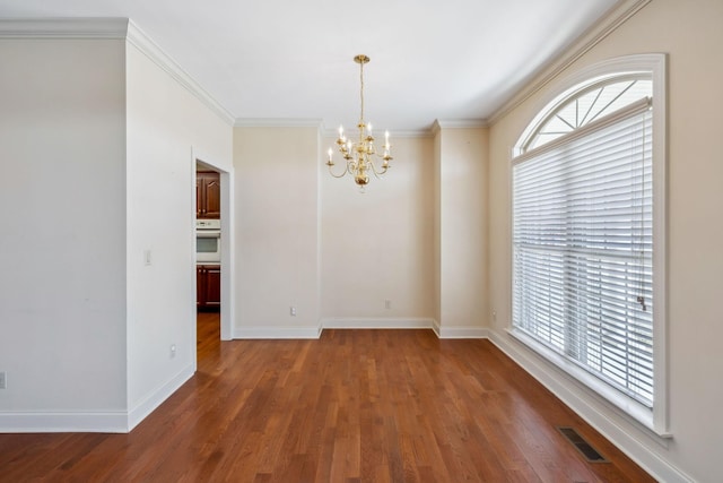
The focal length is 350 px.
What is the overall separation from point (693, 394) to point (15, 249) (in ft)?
14.2

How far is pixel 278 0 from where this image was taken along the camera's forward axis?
230 centimetres

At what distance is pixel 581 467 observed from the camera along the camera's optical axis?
2160 millimetres

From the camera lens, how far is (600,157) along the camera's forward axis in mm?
2633

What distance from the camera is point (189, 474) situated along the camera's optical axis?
211 centimetres

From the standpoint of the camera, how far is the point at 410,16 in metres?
2.47

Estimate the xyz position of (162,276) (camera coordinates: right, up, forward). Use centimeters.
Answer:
(-171, -30, 303)

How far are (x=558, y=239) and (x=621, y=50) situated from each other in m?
1.54

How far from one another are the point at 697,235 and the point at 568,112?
1.79 meters

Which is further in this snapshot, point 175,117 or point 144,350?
point 175,117

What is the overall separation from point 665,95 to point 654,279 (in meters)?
1.05

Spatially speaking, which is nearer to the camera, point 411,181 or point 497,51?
point 497,51

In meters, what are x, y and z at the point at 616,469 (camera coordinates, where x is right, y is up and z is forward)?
(1.53, -1.37, 2.13)

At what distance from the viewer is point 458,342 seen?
4691mm

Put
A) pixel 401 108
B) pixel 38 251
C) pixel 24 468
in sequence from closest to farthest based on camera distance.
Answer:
1. pixel 24 468
2. pixel 38 251
3. pixel 401 108

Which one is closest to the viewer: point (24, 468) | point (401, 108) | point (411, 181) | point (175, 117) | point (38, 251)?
point (24, 468)

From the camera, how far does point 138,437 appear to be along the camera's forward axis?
250 centimetres

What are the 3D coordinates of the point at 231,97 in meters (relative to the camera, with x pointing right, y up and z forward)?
(-1.47, 1.62, 3.98)

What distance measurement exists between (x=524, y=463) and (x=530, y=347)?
5.14 ft

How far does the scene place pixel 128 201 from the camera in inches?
102

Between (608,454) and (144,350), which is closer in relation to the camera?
(608,454)

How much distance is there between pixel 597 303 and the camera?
2.69m

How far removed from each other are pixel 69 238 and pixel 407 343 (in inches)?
145
